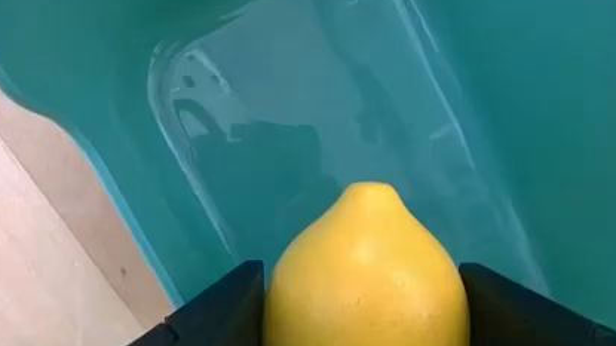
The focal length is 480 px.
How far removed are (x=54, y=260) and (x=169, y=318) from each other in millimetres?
79

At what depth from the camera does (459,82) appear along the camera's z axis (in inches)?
5.71

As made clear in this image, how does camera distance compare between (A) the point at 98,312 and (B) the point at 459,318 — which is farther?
(A) the point at 98,312

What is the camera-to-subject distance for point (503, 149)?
14.3 cm

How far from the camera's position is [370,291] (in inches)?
3.37

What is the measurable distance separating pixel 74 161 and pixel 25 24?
0.181ft

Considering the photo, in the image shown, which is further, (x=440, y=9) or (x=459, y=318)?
(x=440, y=9)

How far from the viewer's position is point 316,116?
14.3cm

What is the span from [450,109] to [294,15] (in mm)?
54

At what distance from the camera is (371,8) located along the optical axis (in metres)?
0.144

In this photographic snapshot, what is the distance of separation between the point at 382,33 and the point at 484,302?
86 millimetres

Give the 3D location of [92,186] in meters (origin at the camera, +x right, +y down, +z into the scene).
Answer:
(-0.061, 0.004, 0.138)

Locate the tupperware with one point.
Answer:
(545, 126)

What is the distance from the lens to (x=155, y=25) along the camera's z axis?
0.132m

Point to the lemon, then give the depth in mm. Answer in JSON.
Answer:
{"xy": [365, 315], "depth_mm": 84}

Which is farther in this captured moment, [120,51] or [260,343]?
[120,51]

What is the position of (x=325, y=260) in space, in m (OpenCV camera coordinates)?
(0.003, 0.017, 0.091)

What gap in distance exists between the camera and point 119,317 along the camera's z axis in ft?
0.453

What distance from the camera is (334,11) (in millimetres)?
143
